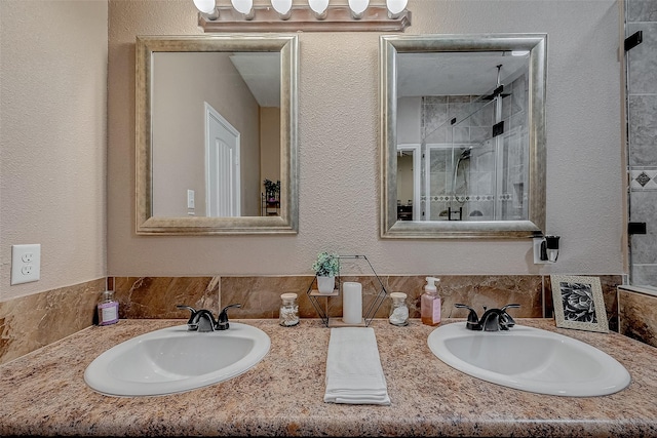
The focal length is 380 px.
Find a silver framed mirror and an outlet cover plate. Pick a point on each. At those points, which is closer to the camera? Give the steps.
Silver framed mirror: at (463, 136), depth ~ 143.6 cm
Outlet cover plate: at (26, 264), depth ~ 112.9 cm
Depths: 112.9 < 143.6
Closer to the camera: outlet cover plate
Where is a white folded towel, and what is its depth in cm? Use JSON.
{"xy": [354, 368], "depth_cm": 100.3}
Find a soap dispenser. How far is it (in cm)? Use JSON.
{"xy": [430, 303], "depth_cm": 134.7}
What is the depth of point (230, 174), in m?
1.451
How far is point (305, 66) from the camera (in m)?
1.456
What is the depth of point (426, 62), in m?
1.446
